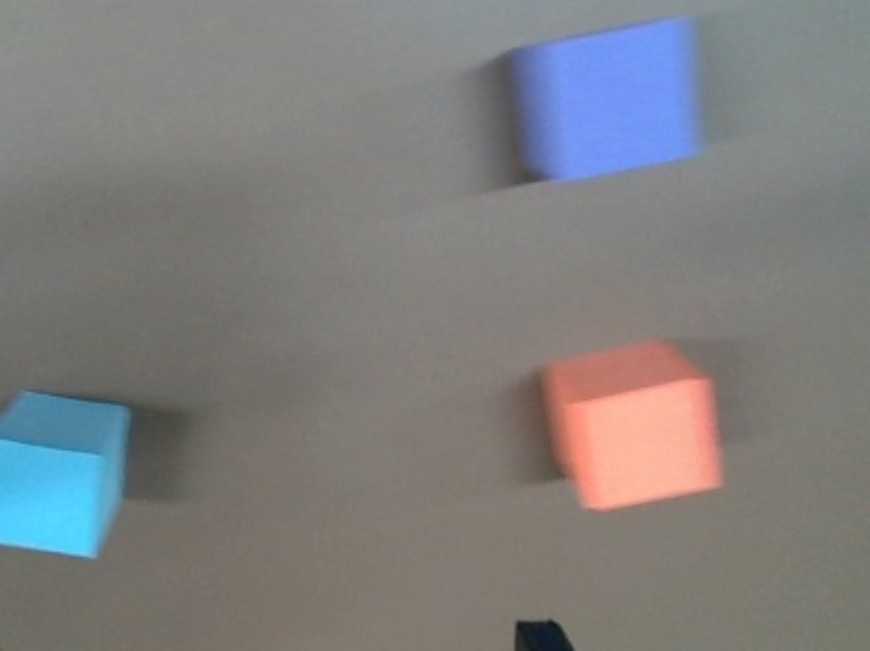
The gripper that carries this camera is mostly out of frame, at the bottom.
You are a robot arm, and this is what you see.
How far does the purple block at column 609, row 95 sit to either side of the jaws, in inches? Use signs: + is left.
-5.5

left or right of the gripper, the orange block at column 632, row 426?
right

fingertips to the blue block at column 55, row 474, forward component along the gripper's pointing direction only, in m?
0.267

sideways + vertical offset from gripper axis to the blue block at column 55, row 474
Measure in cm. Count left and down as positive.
11.7, 4.7

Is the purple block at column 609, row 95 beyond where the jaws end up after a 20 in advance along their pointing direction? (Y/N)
N

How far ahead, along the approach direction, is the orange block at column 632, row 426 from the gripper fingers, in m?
0.258

